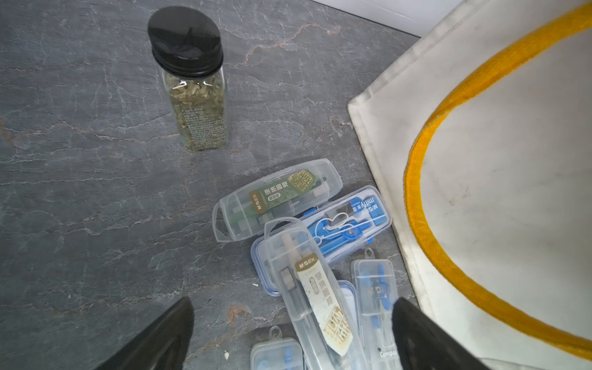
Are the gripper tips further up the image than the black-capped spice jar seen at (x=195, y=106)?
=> no
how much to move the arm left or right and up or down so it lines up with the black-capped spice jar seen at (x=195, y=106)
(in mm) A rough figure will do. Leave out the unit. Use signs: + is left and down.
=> (73, -69)
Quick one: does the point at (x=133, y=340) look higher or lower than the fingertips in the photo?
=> lower
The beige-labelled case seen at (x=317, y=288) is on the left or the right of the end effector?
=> right
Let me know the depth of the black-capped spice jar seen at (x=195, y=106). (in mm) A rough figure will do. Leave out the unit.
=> 153
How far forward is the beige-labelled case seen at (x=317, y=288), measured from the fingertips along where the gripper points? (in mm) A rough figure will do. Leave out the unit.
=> 54
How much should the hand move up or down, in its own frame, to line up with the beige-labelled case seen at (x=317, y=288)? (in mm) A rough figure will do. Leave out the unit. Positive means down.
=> 58
